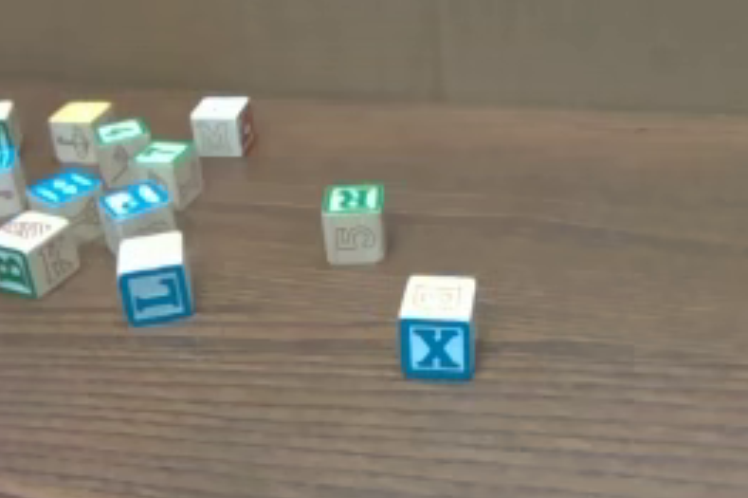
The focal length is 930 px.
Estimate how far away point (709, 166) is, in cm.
54.7
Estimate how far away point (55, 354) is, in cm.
41.5
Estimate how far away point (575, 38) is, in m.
0.61
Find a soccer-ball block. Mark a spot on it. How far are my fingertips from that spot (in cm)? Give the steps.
Where the fingertips would meet: pixel (441, 480), depth ≈ 9.5 cm
Soccer-ball block: pixel (354, 200), depth ≈ 46.7 cm
Ahead = object depth - fingertip depth = 46.7 - 9.5 = 37.2 cm
Right of the fingertips ≈ -4.5 cm
Down from the fingertips ≈ -0.5 cm
Total distance = √(ahead² + right² + down²) = √(37.2² + (-4.5)² + (-0.5)²) = 37.5 cm
